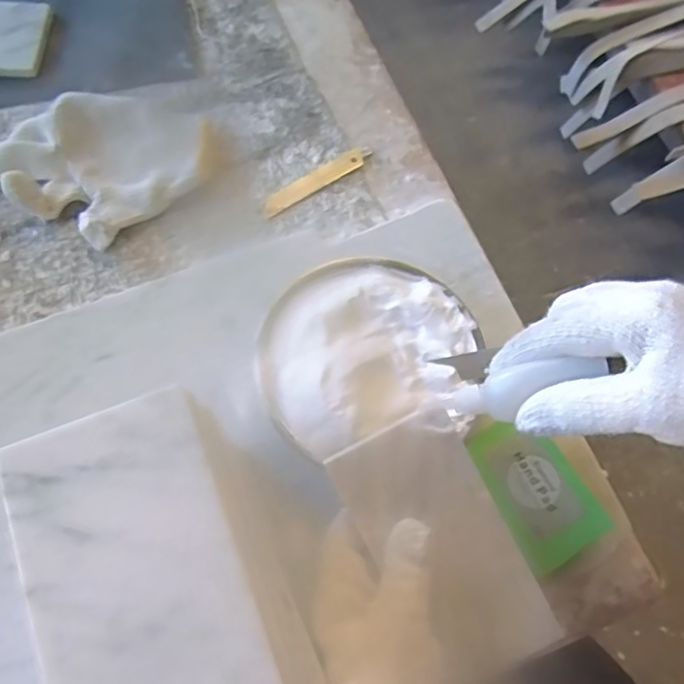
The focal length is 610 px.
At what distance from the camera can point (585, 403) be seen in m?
0.307

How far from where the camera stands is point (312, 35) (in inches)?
22.29

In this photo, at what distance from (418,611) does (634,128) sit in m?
1.373

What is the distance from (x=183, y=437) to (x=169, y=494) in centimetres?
2.3

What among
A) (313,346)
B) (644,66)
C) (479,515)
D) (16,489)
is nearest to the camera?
(16,489)

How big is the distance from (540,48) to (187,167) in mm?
1324

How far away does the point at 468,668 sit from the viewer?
34.6cm

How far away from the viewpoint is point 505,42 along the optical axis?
1.510 meters

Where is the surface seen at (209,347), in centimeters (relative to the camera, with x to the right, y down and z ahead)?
(-9.6, 0.4, 44.7)

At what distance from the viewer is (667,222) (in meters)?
1.453

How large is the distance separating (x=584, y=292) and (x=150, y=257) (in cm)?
32.1

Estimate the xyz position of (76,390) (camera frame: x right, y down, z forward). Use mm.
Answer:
(-185, 34, 428)

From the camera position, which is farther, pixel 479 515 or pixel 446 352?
pixel 446 352

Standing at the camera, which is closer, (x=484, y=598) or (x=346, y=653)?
(x=346, y=653)

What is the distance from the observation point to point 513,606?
35.3cm

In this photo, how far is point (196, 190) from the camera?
49.7 centimetres

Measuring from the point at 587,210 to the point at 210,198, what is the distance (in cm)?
117.4

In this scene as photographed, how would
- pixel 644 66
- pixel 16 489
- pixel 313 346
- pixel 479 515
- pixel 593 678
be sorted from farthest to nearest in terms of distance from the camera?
1. pixel 644 66
2. pixel 593 678
3. pixel 313 346
4. pixel 479 515
5. pixel 16 489

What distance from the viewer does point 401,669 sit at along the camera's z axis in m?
0.306

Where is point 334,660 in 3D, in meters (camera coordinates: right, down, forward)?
(-0.004, 0.165, 0.319)

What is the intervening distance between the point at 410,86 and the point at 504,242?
408 mm

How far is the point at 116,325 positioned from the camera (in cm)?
44.6

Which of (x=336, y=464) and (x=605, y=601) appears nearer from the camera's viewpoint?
(x=336, y=464)
